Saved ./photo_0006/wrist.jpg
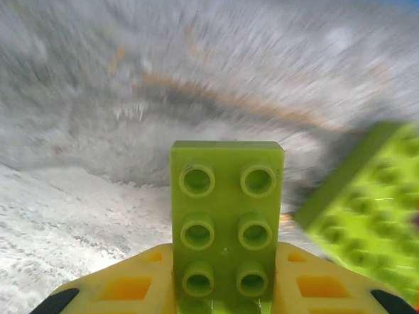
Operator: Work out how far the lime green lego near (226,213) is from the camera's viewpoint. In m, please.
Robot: About 0.078 m
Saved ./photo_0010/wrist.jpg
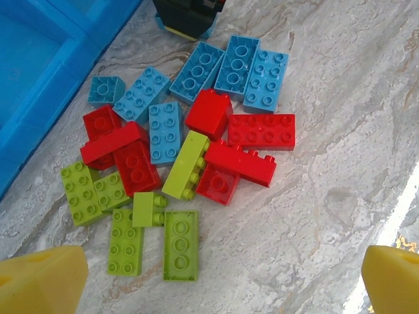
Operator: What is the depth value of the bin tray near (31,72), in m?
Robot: About 0.359 m
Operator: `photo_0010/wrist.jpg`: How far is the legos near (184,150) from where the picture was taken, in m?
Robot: About 0.263 m
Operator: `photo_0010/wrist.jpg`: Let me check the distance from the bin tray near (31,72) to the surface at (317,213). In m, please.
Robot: About 0.379 m
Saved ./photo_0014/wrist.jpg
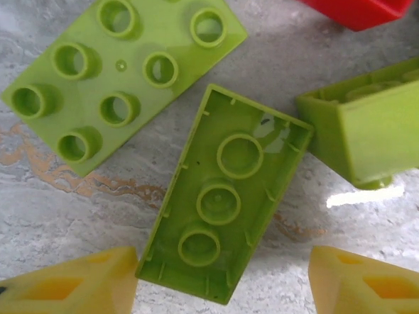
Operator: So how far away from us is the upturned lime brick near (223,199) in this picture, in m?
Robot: About 0.086 m
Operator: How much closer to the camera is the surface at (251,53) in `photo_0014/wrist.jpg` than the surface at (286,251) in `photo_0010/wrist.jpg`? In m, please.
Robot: 0.170 m
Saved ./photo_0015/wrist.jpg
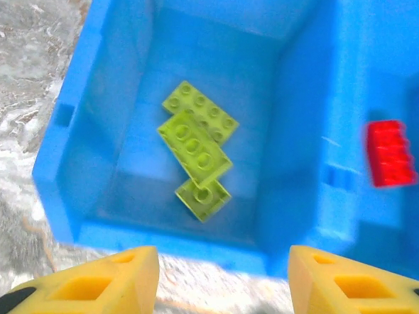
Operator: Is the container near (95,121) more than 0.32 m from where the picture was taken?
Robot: No
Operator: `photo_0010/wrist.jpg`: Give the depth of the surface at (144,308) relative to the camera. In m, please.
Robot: About 0.266 m
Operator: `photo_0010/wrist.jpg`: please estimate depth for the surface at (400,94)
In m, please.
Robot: About 0.265 m
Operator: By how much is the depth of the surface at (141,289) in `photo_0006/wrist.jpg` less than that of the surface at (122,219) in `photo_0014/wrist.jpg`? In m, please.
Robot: 0.027 m
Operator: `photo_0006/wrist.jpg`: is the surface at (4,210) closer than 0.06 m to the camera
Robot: No
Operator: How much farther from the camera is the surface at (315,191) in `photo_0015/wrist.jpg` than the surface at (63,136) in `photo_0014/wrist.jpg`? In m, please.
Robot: 0.078 m
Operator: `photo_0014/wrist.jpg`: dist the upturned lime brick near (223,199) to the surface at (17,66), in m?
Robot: About 0.074 m
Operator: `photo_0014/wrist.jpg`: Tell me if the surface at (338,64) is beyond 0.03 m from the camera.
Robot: Yes
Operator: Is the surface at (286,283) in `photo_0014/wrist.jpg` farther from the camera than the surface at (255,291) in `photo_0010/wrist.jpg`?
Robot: No
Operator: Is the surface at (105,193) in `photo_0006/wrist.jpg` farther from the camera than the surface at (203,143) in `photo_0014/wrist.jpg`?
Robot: Yes
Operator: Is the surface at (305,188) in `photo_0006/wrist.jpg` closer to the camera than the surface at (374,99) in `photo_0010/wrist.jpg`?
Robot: Yes
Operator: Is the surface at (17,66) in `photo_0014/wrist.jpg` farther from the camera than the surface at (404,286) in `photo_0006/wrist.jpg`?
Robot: No
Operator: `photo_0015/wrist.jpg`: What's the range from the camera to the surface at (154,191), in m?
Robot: About 0.241 m
